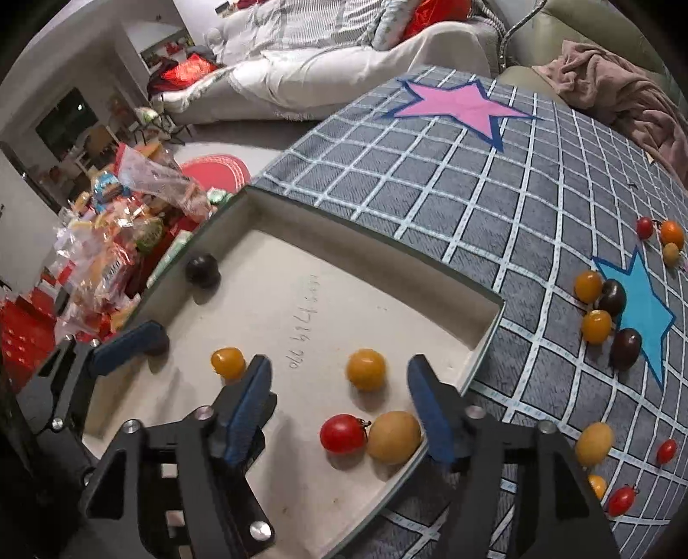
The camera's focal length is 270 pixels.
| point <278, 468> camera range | 120 millimetres |
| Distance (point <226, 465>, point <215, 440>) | 9 millimetres |
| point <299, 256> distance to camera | 191 millimetres |
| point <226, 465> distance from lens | 56 millimetres |
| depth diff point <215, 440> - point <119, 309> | -333 millimetres |
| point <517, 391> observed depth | 118 millimetres |
